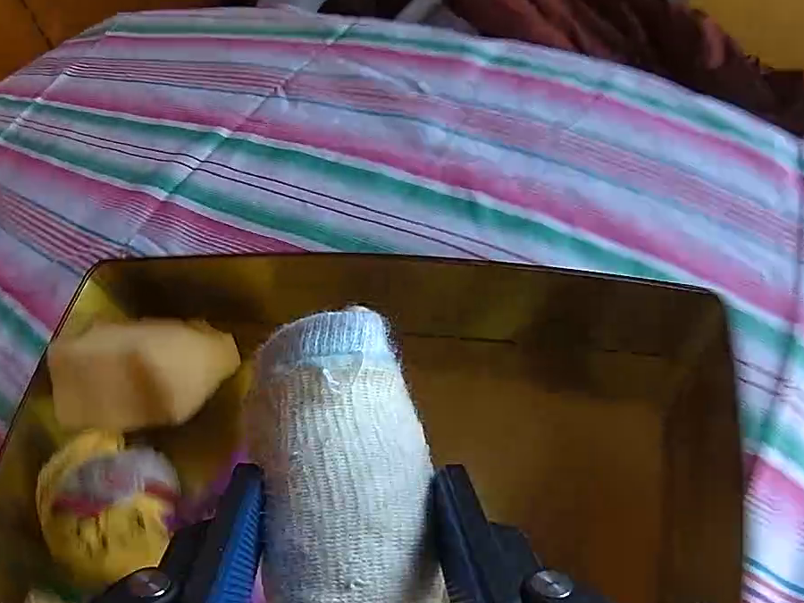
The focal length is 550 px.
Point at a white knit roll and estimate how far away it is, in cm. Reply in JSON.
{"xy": [338, 444], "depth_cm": 10.4}
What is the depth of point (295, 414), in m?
0.107
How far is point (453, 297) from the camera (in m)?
0.217
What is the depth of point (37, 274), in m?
0.333
